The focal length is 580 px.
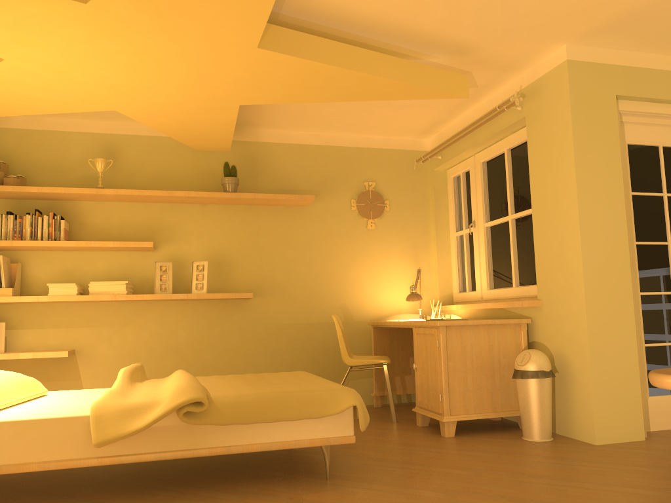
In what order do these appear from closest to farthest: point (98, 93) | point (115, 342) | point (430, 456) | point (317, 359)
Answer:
point (430, 456) → point (98, 93) → point (115, 342) → point (317, 359)

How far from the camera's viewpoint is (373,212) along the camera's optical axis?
524 centimetres

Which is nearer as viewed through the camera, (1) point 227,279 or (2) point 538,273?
(2) point 538,273

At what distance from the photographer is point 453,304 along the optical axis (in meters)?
5.30

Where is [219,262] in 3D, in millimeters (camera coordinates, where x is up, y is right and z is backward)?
(-90, -968, -4837)

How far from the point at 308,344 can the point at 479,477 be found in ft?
7.95

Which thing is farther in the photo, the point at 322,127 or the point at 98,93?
the point at 322,127

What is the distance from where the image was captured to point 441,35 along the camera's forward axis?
3.43 m

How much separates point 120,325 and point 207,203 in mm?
1195

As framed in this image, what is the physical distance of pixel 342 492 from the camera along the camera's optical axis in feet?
8.38

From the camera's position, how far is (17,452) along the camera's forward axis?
7.78 ft

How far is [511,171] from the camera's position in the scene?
174 inches

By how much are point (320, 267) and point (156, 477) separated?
8.26ft

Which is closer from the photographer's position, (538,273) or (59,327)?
(538,273)

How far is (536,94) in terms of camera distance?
3867mm

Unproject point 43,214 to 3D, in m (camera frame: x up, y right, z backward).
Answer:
(0.29, -2.27, -4.52)

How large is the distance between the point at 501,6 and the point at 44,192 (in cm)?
335

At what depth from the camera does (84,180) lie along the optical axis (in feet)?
15.2

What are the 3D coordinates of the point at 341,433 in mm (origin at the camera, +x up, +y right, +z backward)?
(-856, 26, -2734)

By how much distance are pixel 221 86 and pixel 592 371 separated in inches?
108

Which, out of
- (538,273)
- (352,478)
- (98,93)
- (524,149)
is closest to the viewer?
(352,478)

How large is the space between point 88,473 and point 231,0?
7.98ft

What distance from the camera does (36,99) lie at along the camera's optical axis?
11.8 feet
